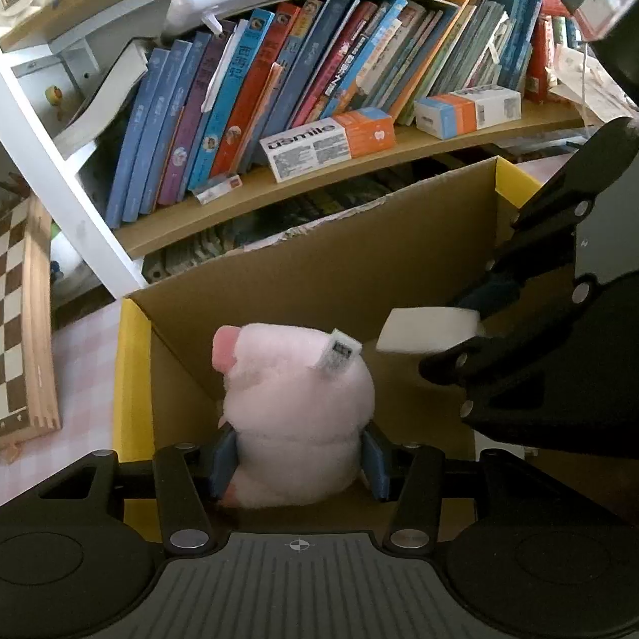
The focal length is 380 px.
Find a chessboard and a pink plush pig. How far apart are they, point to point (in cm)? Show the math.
Chessboard: at (5, 323), depth ≈ 29.2 cm
Pink plush pig: at (300, 398), depth ≈ 12.9 cm
Offset across the image ≈ 29.9 cm
Depth offset = 29.2 − 12.9 = 16.3 cm
Distance = √(offset across the image² + depth offset²) = √(29.9² + 16.3²) = 34.1 cm
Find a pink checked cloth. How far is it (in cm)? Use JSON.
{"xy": [83, 352], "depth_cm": 36.2}
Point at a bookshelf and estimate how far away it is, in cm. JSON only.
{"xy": [350, 171], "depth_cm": 37.9}
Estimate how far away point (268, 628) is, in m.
0.040
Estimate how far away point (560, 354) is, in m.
0.085
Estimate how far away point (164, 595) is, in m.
0.045
